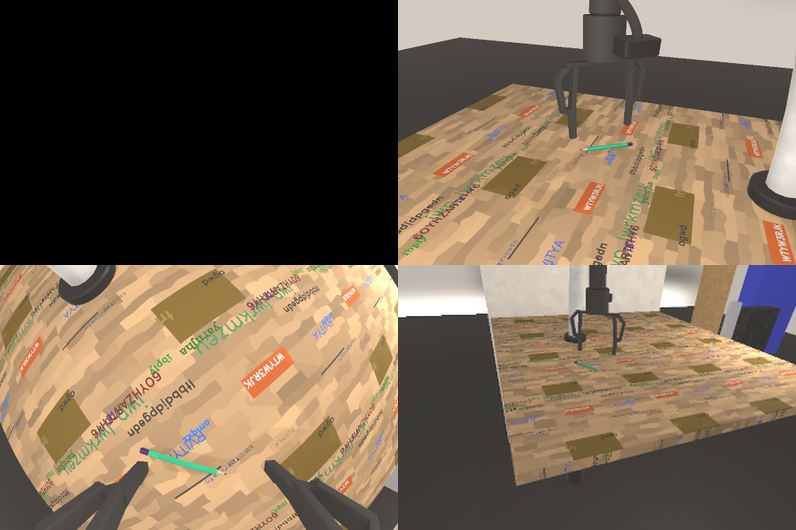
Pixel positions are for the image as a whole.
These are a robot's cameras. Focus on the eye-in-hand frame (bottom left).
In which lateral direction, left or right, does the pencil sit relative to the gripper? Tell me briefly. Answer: Hmm, left.
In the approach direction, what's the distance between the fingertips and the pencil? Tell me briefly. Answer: 4.1 cm.
